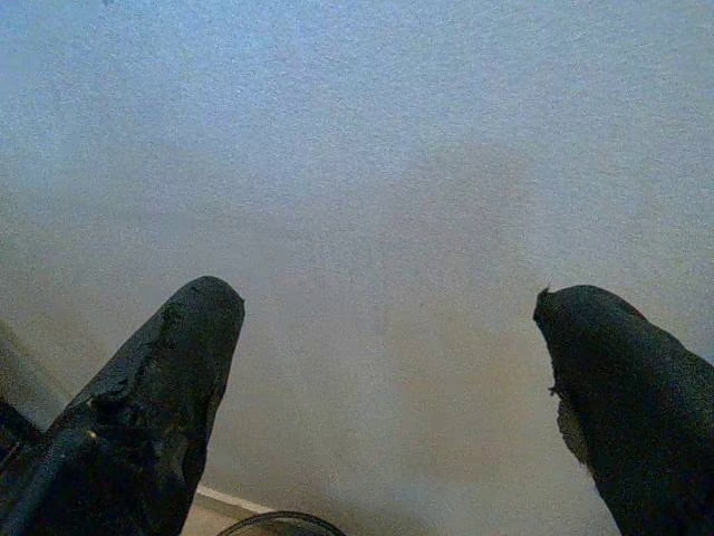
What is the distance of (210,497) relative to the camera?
0.803 m

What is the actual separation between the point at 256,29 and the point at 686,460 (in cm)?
21.8

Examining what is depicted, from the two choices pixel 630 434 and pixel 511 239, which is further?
pixel 511 239

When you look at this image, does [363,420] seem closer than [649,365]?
No

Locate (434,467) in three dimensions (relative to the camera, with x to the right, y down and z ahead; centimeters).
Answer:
(7.8, 20.5, 45.4)

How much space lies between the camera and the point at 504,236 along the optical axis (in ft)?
0.798

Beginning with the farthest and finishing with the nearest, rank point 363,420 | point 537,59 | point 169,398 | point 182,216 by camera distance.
point 363,420, point 182,216, point 537,59, point 169,398

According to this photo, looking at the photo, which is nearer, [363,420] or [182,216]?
[182,216]

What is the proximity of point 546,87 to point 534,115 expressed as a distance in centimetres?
1.3

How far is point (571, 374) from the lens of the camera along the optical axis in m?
0.088

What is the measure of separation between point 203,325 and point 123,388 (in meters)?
0.021

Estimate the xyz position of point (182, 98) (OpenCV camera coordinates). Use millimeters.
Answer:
(-94, -88, 242)

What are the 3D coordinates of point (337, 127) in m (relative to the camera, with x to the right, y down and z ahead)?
(-0.010, -0.069, 0.230)

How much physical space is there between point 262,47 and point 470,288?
0.176 m

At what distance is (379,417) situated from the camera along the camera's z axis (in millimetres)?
416

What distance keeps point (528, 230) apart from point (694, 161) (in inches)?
2.94

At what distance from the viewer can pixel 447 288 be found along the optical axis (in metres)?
0.283

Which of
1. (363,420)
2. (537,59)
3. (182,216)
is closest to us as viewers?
(537,59)

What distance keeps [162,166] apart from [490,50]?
0.201m

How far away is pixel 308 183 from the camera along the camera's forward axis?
260 millimetres

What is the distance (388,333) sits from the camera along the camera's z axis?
329mm

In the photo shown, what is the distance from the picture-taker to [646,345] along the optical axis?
0.073 metres

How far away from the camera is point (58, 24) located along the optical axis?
0.232 m
